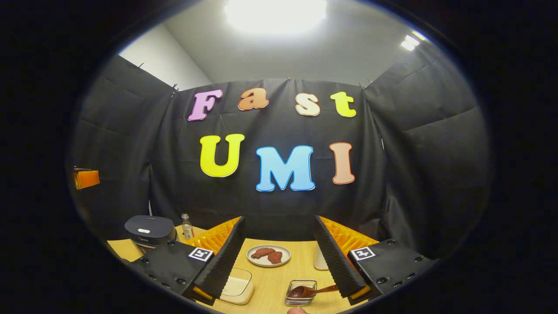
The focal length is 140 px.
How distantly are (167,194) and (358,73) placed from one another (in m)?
3.39

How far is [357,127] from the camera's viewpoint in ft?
2.97

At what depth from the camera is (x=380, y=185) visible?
757 millimetres

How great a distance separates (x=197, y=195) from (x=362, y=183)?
1136 millimetres

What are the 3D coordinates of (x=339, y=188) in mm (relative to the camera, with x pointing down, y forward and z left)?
(205, 817, -376)

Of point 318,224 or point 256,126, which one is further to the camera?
point 256,126

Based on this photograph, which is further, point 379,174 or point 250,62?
point 250,62

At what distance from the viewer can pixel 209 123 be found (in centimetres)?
95.1

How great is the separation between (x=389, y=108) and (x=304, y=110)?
64.3 cm

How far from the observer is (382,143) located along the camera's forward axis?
797 mm

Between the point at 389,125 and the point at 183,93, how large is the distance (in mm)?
1856

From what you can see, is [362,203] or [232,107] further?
[232,107]

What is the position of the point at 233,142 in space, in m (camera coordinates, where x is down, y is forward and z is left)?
(-0.135, 0.907, 0.321)

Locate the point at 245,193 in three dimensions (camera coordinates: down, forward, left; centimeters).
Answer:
(24.0, 83.8, 21.8)

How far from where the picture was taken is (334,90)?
39.37 inches

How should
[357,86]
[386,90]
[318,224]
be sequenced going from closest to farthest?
[318,224], [386,90], [357,86]

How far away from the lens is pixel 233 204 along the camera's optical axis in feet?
2.71

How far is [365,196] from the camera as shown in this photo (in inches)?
30.85

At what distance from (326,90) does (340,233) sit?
1211mm

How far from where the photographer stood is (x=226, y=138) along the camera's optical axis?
2.999 ft

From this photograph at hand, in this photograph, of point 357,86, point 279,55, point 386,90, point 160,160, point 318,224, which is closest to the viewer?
point 318,224

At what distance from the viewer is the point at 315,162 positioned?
0.86 metres

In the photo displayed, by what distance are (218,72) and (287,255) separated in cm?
338.5
